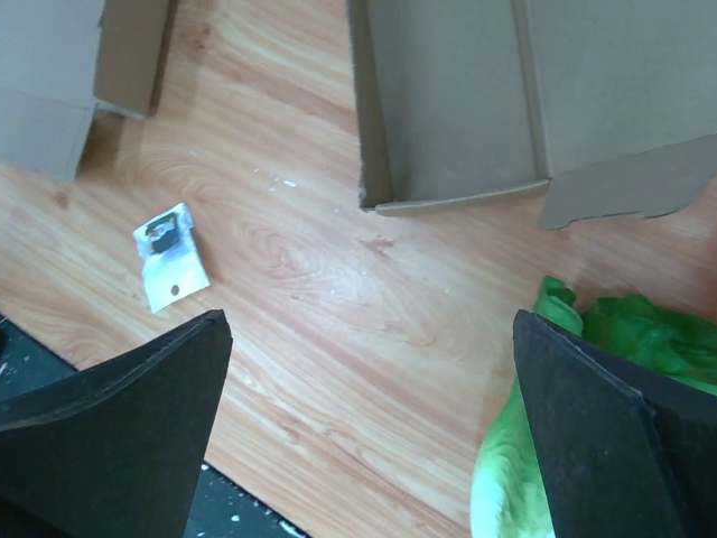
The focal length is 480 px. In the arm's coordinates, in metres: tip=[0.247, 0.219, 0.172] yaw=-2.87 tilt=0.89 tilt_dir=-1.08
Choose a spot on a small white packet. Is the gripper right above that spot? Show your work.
Small white packet: at (171, 274)
Where the gripper would land: (429, 290)
Offset right in the picture ≈ -0.182 m
Offset up in the picture ≈ 0.011 m
Picture right, in the arm's axes = (cos(yaw), sin(yaw)) = (cos(-2.87), sin(-2.87)) = (-0.963, -0.268)
Picture up, in the arm's axes = (-sin(yaw), cos(yaw)) = (0.268, -0.963)
Move = offset right × picture right + offset up × picture up = -0.182 × (-0.963, -0.268) + 0.011 × (0.268, -0.963) = (0.178, 0.038) m
Target = tip + move = (0.247, 0.219) + (0.178, 0.038) = (0.425, 0.257) m
Distance to move = √(0.178² + 0.038²) = 0.182 m
Lined up (within 0.02 m)? 0.182 ≥ 0.02, so no
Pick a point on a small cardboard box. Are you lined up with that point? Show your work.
Small cardboard box: at (590, 101)
Where the gripper would land: (429, 290)
Offset right in the picture ≈ 0.093 m
Offset up in the picture ≈ 0.108 m
Picture right, in the arm's axes = (cos(yaw), sin(yaw)) = (cos(-2.87), sin(-2.87)) = (-0.963, -0.268)
Picture up, in the arm's axes = (-sin(yaw), cos(yaw)) = (0.268, -0.963)
Move = offset right × picture right + offset up × picture up = 0.093 × (-0.963, -0.268) + 0.108 × (0.268, -0.963) = (-0.061, -0.129) m
Target = tip + move = (0.247, 0.219) + (-0.061, -0.129) = (0.186, 0.090) m
Distance to move = √((-0.061)² + (-0.129)²) = 0.143 m
Lined up (within 0.02 m)? 0.143 ≥ 0.02, so no
